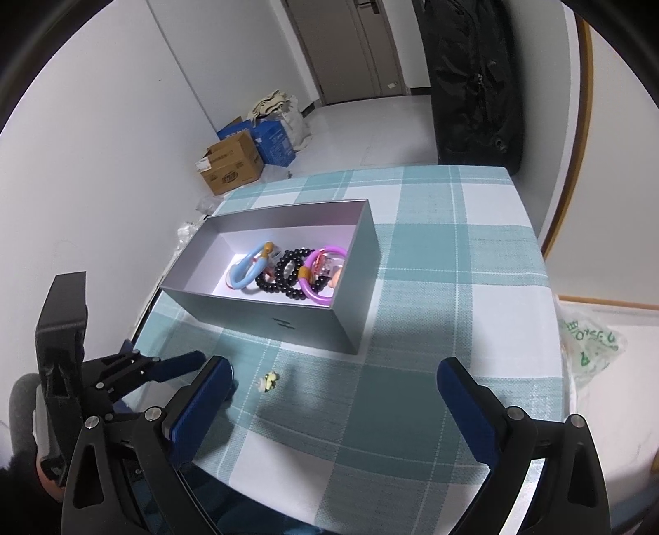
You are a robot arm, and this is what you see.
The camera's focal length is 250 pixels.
Tell me the distance between the camera and the spot at (285,112). I need it in cm. Format: JSON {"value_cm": 131.0}
How far is the spot at (208,182) away from the spot at (391,389)? I need it in cm. Format: JSON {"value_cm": 125.0}
Could you tell me how far apart the spot at (206,266) and the spot at (489,174) really are? I need it in cm. Format: JSON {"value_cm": 35.2}
How far away does the spot at (208,182) sit from the point where this was shot? I need it in cm. Format: JSON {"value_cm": 110.0}
Tell me the distance between the camera and the spot at (489,174). I need it in cm. Format: JSON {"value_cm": 25.6}
